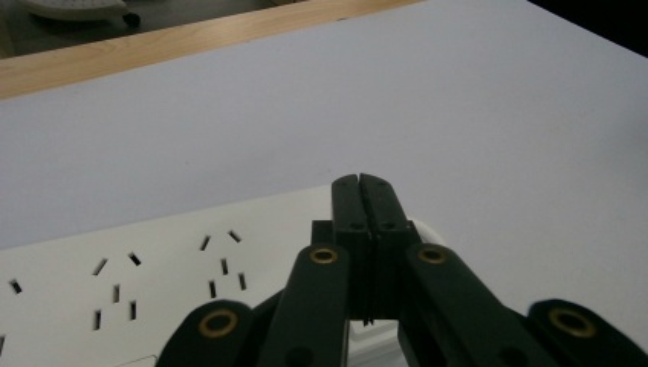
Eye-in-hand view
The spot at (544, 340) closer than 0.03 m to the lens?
No.
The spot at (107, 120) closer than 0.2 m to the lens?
No.
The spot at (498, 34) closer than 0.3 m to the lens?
No.
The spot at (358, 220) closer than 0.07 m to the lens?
No.
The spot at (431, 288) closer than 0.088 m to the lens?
Yes.
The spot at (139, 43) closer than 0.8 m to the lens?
Yes.
